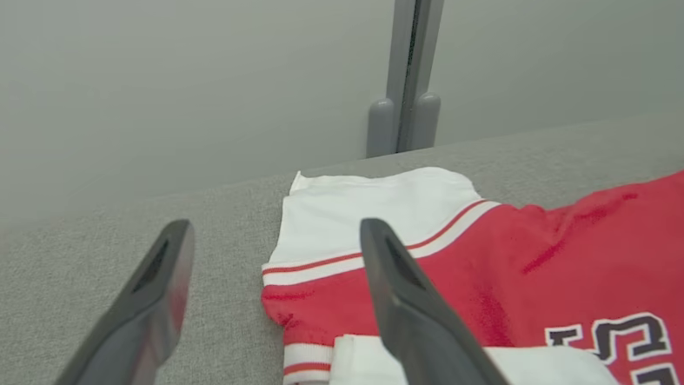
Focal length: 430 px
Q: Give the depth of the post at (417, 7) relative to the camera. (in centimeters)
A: Maybe 60.5 cm.
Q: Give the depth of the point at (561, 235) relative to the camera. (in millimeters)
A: Somewhere near 273 mm.
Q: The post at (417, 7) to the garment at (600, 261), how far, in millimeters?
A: About 455 mm apart.
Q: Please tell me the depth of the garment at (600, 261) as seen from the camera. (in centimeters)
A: Somewhere near 26.1 cm.
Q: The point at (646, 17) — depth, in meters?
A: Roughly 0.692 m.
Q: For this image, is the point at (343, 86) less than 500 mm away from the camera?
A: No
